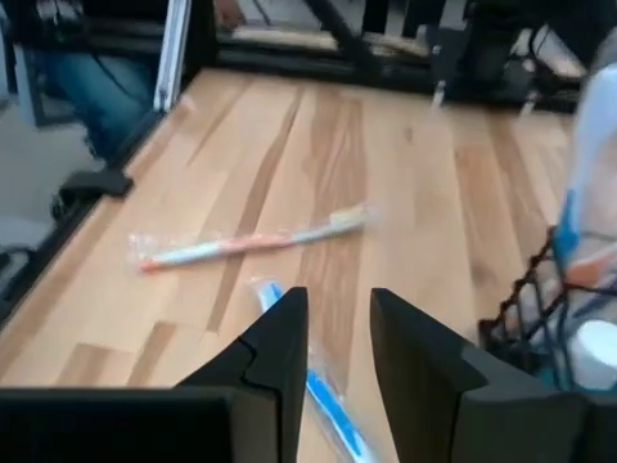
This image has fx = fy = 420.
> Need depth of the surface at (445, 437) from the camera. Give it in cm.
6
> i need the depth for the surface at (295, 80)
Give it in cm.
54
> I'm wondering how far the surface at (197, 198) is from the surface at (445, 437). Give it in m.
0.34
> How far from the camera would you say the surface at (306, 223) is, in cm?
36
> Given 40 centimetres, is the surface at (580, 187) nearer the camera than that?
yes
